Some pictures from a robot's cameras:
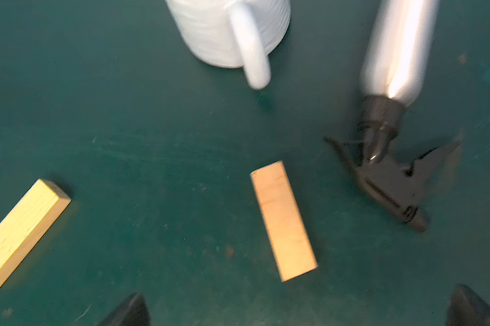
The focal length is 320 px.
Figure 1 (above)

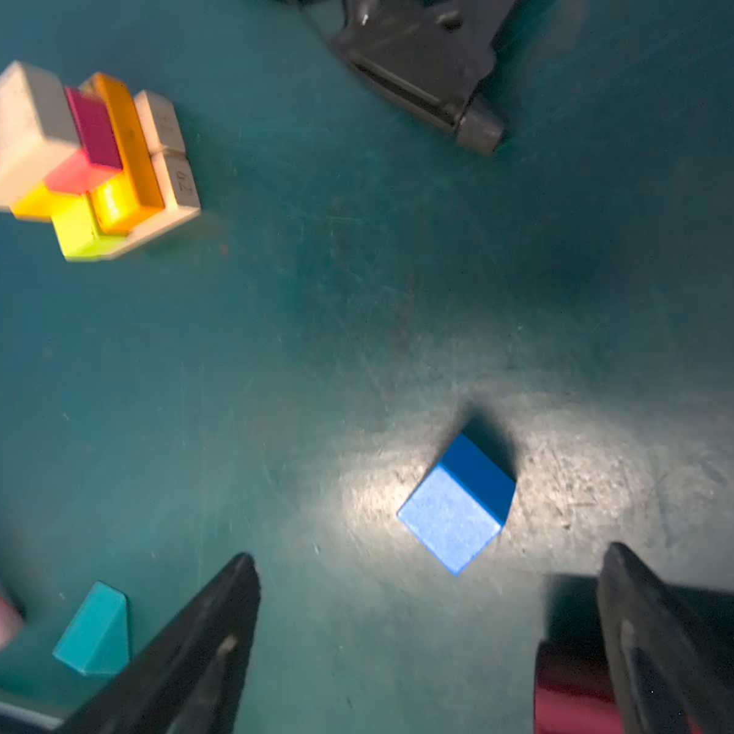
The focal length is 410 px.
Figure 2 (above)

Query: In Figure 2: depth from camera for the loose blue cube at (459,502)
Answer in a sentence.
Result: The distance from the camera to the loose blue cube at (459,502) is 14.4 centimeters.
